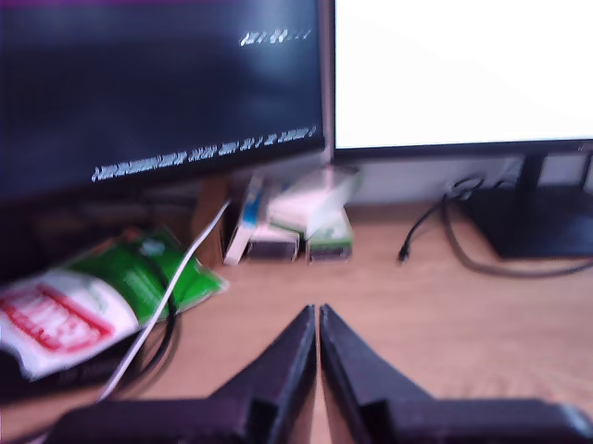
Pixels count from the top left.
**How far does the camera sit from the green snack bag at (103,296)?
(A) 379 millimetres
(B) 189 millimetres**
(A)

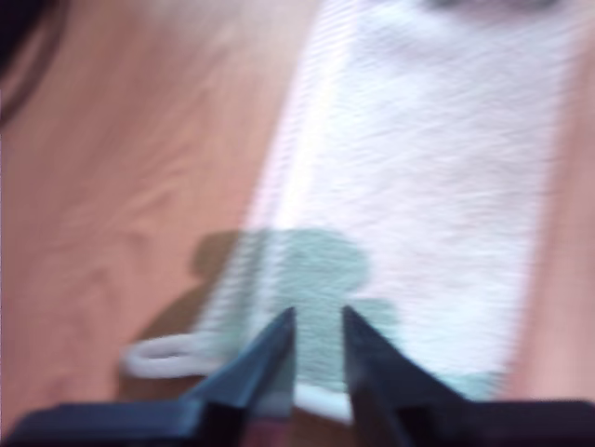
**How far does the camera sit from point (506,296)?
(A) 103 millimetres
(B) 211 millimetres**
(B)

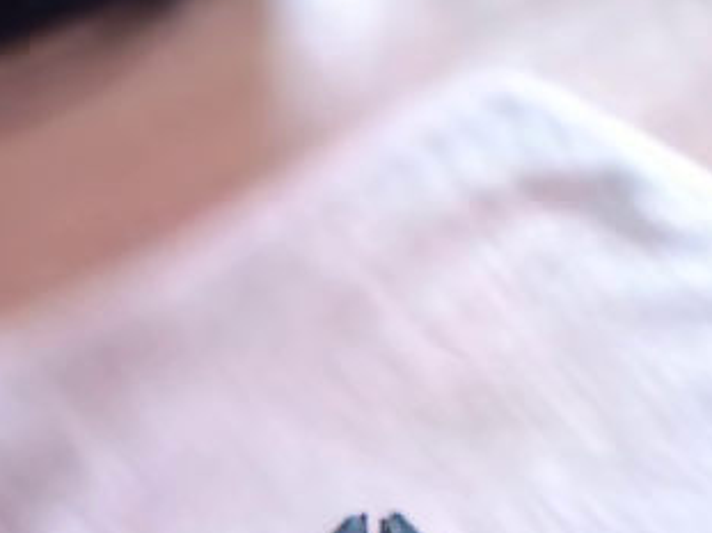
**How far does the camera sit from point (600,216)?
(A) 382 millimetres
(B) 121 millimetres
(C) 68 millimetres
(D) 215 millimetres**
(A)

